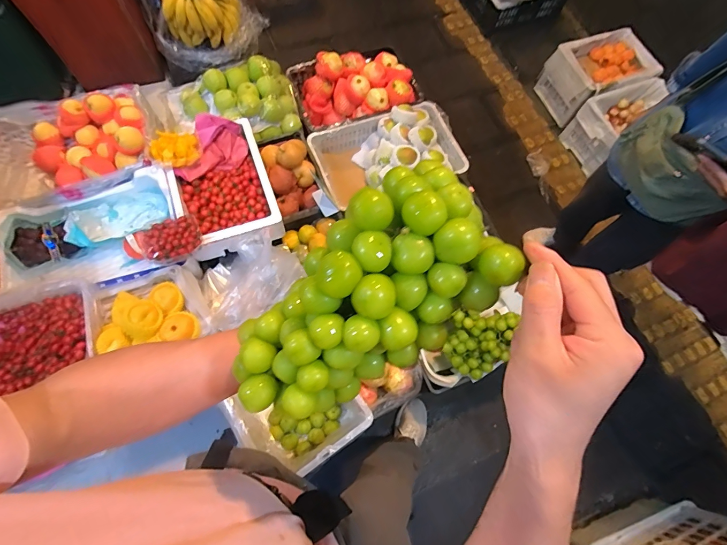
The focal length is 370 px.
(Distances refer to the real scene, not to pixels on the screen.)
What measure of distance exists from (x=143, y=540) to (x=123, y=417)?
0.106 metres

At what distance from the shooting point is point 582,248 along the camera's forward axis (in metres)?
1.243

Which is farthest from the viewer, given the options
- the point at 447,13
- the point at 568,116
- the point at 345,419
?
the point at 447,13

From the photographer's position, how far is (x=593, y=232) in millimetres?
1204

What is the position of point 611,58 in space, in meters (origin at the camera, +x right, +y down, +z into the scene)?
(1.238, -1.067, 1.849)

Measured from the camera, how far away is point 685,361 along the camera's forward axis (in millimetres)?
1516

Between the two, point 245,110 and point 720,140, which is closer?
point 720,140

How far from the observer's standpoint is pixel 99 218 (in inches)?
48.68

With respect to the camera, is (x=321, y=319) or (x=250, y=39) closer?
(x=321, y=319)

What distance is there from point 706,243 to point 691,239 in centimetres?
3.8

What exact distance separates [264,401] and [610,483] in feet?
5.128

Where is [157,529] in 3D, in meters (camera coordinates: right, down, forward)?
(-0.158, 0.197, 0.284)

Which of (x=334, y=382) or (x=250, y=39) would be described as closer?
(x=334, y=382)

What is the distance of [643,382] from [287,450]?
1408 millimetres

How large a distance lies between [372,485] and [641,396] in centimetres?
126.6

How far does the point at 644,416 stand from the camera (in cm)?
144.6

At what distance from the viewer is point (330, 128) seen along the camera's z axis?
4.727 feet

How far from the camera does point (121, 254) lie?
1203mm

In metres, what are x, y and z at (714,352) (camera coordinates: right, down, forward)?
(1.465, 0.334, 1.545)

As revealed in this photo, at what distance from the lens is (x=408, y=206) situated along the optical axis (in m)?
0.259

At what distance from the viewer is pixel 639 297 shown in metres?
1.614

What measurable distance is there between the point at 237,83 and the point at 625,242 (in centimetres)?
143.9

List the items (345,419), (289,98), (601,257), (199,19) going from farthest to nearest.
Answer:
(199,19) → (289,98) → (601,257) → (345,419)
